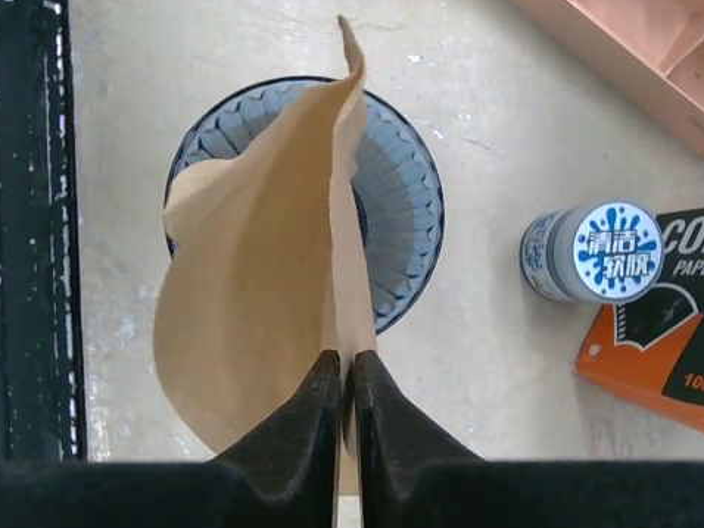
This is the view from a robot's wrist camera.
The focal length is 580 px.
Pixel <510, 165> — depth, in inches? 16.4 in.
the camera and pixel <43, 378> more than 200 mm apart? Yes.
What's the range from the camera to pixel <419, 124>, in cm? 40.9 cm.
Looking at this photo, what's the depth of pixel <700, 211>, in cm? 38.7 cm.
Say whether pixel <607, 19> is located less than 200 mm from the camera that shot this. No.
